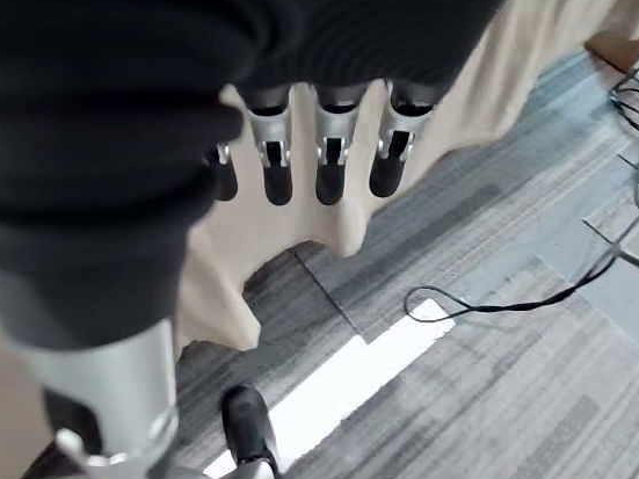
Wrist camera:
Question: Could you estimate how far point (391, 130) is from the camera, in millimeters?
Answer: 145mm

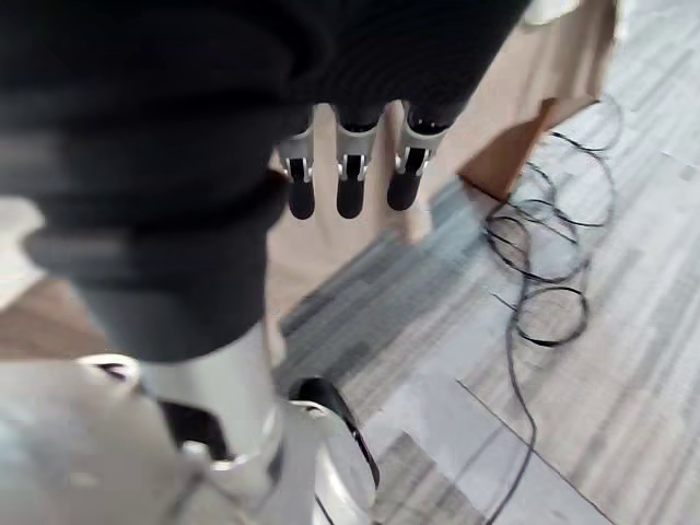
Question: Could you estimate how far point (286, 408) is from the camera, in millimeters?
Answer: 173mm

